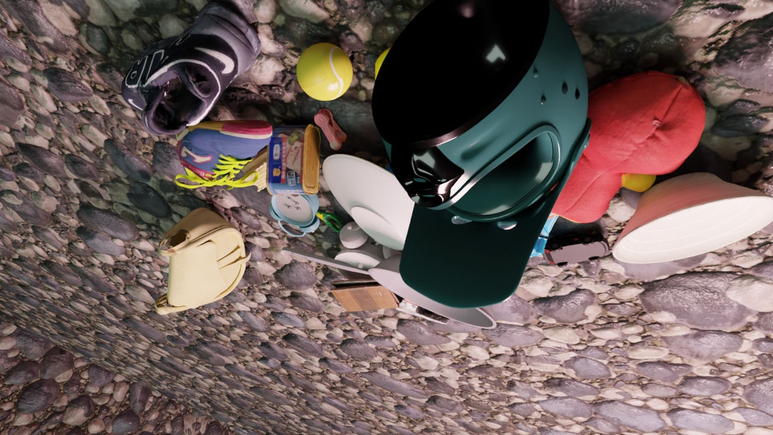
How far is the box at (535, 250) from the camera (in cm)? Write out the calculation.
Opposite edges: (386, 167), (557, 218)
True size ≈ 24.6 cm
Apparent size = sqrt((557 - 386)^2 + (218 - 167)^2) = 178 px
Focal length ≈ 550 px
Distance from the camera = focal length * true size / apparent size = 550 * 24.6 / 178 = 76.0 cm
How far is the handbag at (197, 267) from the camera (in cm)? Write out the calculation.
Opposite edges: (200, 207), (200, 306)
True size ≈ 18.4 cm
Apparent size = 306 - 207 = 99 px
Distance from the camera = focal length * true size / apparent size = 550 * 18.4 / 99 = 102.2 cm
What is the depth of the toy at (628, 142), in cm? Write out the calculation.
Opposite edges: (642, 72), (593, 221)
True size ≈ 17.0 cm
Apparent size = sqrt((642 - 593)^2 + (221 - 72)^2) = 157 px
Distance from the camera = focal length * true size / apparent size = 550 * 17.0 / 157 = 59.6 cm
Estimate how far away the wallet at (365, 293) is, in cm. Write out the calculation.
Opposite edges: (334, 297), (393, 293)
True size ≈ 10.4 cm
Apparent size = sqrt((393 - 334)^2 + (297 - 293)^2) = 59 px
Distance from the camera = focal length * true size / apparent size = 550 * 10.4 / 59 = 96.9 cm
